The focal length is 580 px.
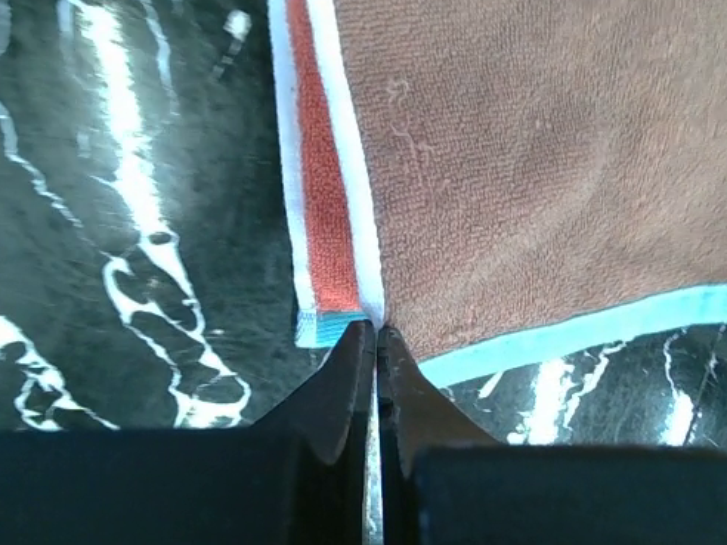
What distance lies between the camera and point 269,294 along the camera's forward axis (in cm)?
19.0

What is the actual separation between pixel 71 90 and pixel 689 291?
0.21 meters

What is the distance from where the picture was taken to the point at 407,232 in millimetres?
163

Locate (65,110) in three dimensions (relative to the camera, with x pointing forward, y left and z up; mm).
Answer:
(153, 78, 43)

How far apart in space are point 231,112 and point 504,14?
0.08 m

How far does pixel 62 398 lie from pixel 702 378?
25.2 cm

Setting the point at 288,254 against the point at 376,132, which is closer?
the point at 376,132

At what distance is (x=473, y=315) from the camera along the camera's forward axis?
0.18 meters

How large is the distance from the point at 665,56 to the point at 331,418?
0.15 m

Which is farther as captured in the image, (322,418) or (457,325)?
(457,325)

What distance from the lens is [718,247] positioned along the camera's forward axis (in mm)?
197

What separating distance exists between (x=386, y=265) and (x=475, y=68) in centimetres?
5.9

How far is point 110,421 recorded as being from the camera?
204mm

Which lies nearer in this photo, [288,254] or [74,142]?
[74,142]

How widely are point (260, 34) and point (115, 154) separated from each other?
5.2cm

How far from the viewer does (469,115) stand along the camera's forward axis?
15.9cm

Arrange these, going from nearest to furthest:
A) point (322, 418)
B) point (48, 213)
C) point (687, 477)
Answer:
point (687, 477)
point (322, 418)
point (48, 213)

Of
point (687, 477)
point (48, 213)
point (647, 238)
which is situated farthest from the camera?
point (647, 238)

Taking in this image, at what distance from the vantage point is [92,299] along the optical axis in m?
0.18

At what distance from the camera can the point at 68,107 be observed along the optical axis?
0.502 ft

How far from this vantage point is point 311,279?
0.591 feet

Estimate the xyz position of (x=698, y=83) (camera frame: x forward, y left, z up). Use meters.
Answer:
(0.172, -0.103, 0.058)

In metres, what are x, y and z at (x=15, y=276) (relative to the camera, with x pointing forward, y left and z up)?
(0.173, 0.103, -0.001)
